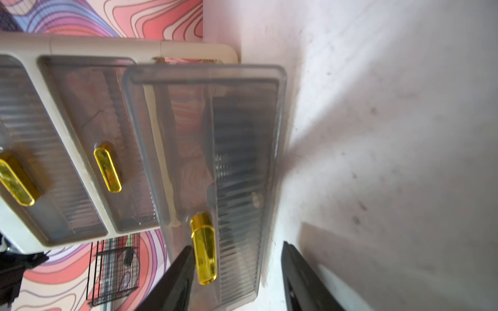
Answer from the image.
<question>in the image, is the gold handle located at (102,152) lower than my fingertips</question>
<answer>No.</answer>
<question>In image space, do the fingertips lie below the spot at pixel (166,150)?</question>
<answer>Yes.</answer>
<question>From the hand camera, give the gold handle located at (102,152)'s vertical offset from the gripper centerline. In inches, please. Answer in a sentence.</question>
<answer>From the hand camera's perspective, the gold handle located at (102,152) is offset from the gripper centerline by 0.4 in up.</answer>
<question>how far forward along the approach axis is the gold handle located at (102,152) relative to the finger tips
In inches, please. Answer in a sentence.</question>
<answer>Moving straight along its axis, the tool tip reaches the level of the gold handle located at (102,152) after 3.8 in.</answer>
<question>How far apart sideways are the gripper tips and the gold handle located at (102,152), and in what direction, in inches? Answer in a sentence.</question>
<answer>The side offset from the fingertips to the gold handle located at (102,152) works out to 5.6 in left.</answer>
